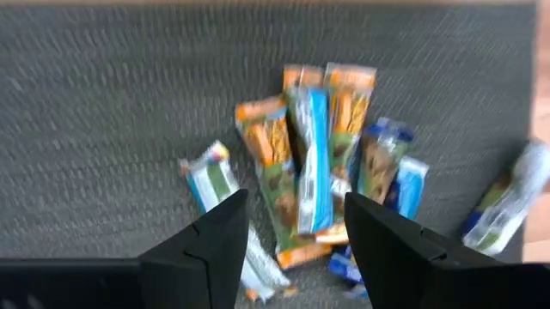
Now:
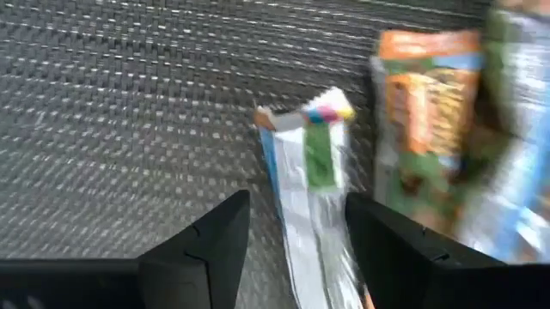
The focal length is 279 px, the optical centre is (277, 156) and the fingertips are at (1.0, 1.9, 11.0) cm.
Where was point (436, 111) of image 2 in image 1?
[271, 143]
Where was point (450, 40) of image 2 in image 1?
[268, 105]
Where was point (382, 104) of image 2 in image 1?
[247, 145]
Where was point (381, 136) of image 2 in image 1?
[254, 161]
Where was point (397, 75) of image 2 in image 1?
[250, 128]
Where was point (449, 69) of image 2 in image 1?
[272, 119]
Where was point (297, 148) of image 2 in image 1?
[208, 179]
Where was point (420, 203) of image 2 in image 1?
[279, 193]
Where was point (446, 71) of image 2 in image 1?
[271, 121]
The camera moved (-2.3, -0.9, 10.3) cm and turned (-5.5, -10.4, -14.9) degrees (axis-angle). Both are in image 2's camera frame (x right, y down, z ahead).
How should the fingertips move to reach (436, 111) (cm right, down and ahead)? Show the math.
In image 1: (271, 143)
Lens distortion: small
Corrected for the turn = (271, 143) rotated by (5.5, 10.4, 14.9) degrees = (329, 121)
Disparity in x = 329 - 436 = -107 px
Pixels from centre = 329 - 277 = 52 px
Depth = (focal length × move right - pixels from centre × move ahead) / disparity = (279 × (-2.3) - 52 × 10.3) / (-107) = (-641.7 - 535.6) / (-107) = -1177.3 / (-107) = 11.0 cm
Right of the camera = (x - centre x) × depth / focal length = (436 - 277) × 11.0 / 279 = 6.3 cm
Down from the camera = (y - centre y) × depth / focal length = (111 - 156) × 11.0 / 279 = -1.8 cm
From the fingertips = (right, down, depth) - fingertips = (6.3, -1.8, 11.0) - (1.0, 1.9, 11.0) = (5.3, -3.7, 0.0) cm
Between the fingers? no
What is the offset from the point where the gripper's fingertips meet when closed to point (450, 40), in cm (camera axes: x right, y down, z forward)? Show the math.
In image 1: (268, 105)
Lens distortion: small
Corrected for the turn = (268, 105) rotated by (5.5, 10.4, 14.9) degrees = (336, 82)
Disparity in x = 336 - 450 = -114 px
Pixels from centre = 336 - 277 = 59 px
Depth = (focal length × move right - pixels from centre × move ahead) / disparity = (279 × (-2.3) - 59 × 10.3) / (-114) = (-641.7 - 607.7) / (-114) = -1249.4 / (-114) = 11.0 cm
Right of the camera = (x - centre x) × depth / focal length = (450 - 277) × 11.0 / 279 = 6.8 cm
Down from the camera = (y - centre y) × depth / focal length = (40 - 156) × 11.0 / 279 = -4.6 cm
From the fingertips = (right, down, depth) - fingertips = (6.8, -4.6, 11.0) - (1.0, 1.9, 11.0) = (5.8, -6.5, 0.0) cm
Between the fingers? no
